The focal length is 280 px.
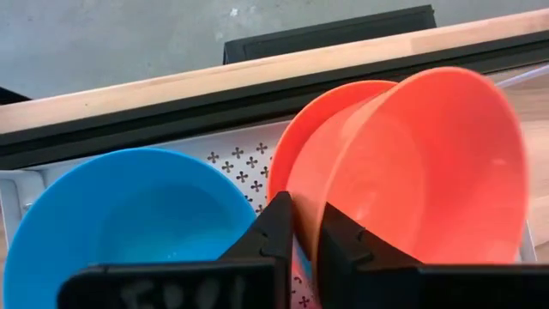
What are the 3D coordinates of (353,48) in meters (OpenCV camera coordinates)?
(0.054, -0.076, 0.193)

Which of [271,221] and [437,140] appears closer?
[271,221]

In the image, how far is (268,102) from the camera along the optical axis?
17.2 cm

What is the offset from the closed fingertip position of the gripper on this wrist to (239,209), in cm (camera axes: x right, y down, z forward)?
(-3.0, 1.0, 4.3)

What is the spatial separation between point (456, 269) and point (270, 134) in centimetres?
15.5

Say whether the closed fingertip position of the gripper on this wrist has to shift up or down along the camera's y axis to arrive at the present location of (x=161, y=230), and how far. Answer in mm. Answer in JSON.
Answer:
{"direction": "down", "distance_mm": 27}

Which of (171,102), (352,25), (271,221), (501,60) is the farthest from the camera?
(352,25)

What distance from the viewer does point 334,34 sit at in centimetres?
64.2

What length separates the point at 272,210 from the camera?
0.09 metres

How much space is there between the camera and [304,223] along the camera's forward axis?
89mm

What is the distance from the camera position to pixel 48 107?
174mm

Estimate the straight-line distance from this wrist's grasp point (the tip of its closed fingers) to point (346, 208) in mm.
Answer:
32

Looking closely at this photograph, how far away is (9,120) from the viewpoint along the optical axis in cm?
16.9

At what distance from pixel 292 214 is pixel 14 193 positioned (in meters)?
0.18

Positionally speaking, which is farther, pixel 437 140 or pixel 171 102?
pixel 171 102

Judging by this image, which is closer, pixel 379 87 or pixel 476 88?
pixel 476 88

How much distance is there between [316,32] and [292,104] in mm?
530

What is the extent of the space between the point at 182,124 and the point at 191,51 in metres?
0.98

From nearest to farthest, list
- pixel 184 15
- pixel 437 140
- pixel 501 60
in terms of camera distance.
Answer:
pixel 437 140 → pixel 501 60 → pixel 184 15

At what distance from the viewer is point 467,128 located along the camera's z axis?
125 millimetres

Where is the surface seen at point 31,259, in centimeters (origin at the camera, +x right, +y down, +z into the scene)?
(-11.6, 4.9, 13.0)

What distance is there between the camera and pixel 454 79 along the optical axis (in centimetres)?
10.8

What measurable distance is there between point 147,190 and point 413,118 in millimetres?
149

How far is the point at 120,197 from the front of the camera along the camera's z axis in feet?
0.52

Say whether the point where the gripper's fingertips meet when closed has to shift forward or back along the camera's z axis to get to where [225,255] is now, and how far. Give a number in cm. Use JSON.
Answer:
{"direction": "back", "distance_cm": 4.8}

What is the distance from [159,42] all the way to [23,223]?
1058mm

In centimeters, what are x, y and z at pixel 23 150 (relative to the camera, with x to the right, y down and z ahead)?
(-14.3, -0.4, 15.5)
